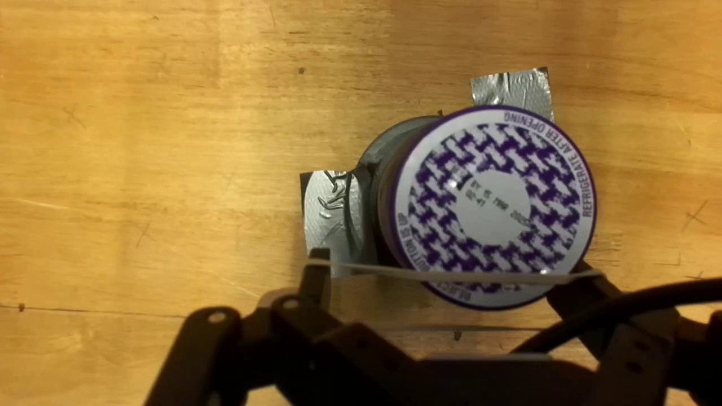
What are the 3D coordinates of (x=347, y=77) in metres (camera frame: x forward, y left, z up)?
(0.267, 0.010, 0.082)

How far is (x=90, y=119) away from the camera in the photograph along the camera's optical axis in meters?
0.269

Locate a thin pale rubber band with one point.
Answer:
[383, 269]

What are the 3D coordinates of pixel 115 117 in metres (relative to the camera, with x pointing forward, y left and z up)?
(0.269, 0.161, 0.057)

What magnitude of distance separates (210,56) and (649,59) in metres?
0.281

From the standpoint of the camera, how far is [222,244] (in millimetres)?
269

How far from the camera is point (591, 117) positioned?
10.46 inches

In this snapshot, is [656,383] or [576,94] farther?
[576,94]

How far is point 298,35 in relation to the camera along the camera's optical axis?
0.266 meters

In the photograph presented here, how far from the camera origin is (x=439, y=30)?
26.5 cm

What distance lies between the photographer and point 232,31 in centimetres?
26.7

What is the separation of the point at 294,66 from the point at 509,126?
0.583 feet

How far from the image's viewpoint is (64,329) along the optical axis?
271 millimetres

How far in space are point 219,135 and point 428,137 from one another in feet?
0.597

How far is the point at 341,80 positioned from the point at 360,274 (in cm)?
12.6

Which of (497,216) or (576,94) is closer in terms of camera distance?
(497,216)

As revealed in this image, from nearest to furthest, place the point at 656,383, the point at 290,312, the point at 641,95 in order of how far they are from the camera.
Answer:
the point at 656,383, the point at 290,312, the point at 641,95

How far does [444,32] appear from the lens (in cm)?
26.5
